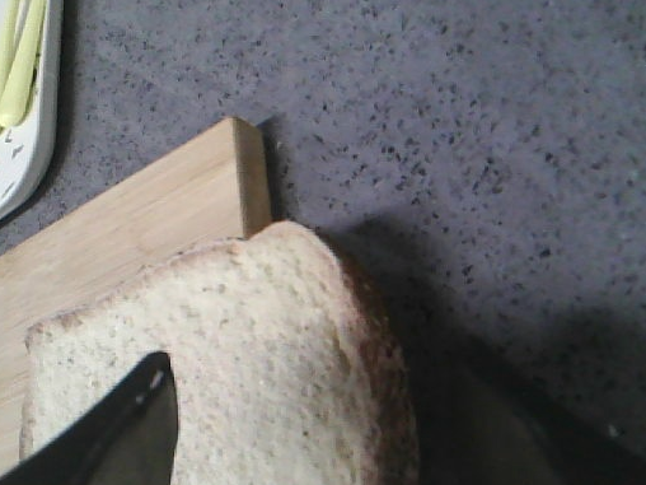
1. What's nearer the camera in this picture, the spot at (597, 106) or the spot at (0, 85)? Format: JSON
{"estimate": "spot at (597, 106)"}
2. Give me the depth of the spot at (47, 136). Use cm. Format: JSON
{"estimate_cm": 31.9}
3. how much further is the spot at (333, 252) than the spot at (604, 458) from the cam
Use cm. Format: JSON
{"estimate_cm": 8.4}
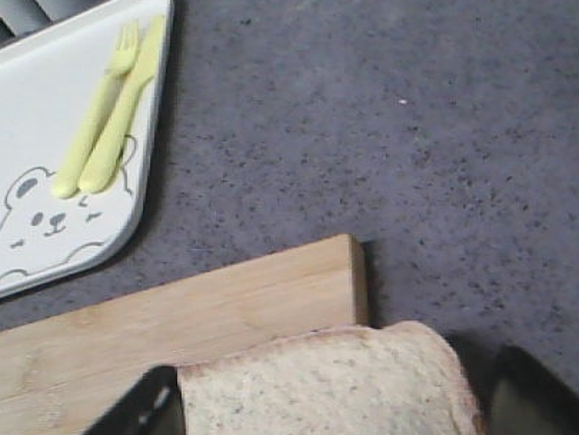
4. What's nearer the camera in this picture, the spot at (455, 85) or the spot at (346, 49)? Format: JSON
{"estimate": "spot at (455, 85)"}
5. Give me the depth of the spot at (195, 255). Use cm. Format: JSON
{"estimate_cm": 37.9}
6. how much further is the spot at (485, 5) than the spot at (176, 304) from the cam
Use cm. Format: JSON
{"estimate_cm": 5.6}
